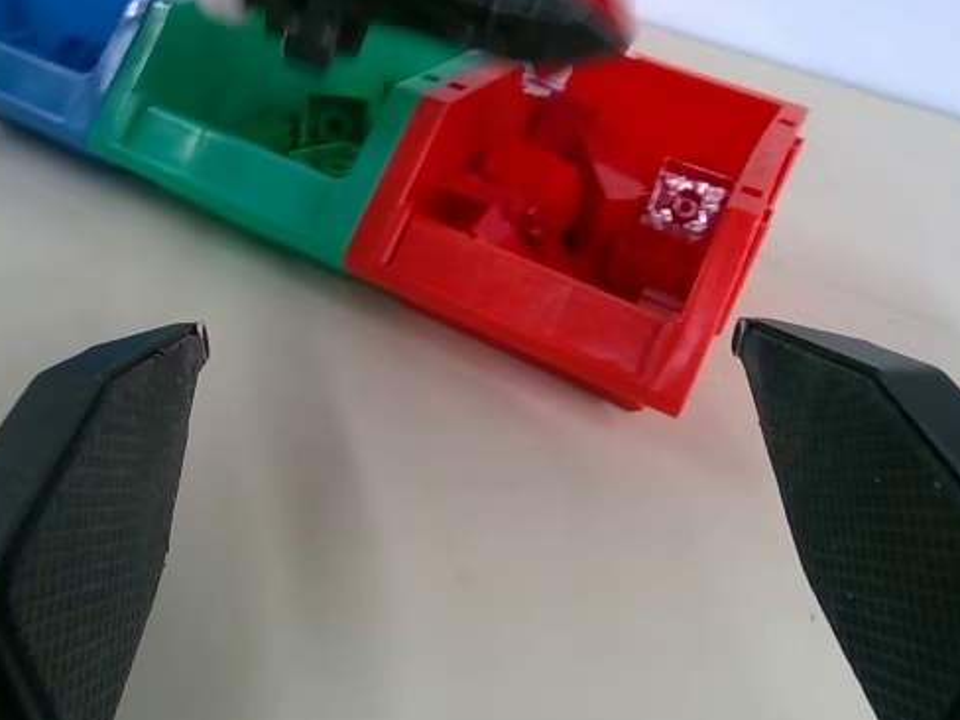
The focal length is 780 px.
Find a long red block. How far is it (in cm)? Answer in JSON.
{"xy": [579, 221], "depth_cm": 30.5}
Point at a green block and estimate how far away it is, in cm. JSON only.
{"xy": [317, 122], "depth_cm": 35.3}
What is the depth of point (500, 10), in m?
0.20
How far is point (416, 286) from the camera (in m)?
0.26
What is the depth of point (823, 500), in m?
0.08
